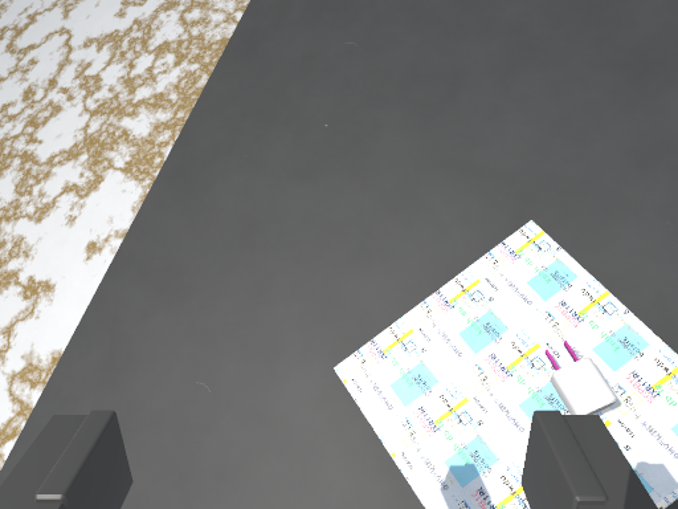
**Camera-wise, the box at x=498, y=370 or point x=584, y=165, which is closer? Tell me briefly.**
The closer one is the box at x=498, y=370.

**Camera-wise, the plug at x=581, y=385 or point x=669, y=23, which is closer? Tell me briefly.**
The closer one is the plug at x=581, y=385.

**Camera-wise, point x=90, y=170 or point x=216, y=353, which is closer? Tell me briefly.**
The closer one is point x=216, y=353.

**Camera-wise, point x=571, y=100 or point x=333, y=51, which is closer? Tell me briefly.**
The closer one is point x=571, y=100.

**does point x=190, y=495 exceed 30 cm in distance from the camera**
Yes.

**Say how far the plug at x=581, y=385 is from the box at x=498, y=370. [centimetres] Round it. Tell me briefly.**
roughly 6 cm

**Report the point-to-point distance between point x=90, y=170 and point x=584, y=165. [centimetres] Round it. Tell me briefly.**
I get 169 cm.

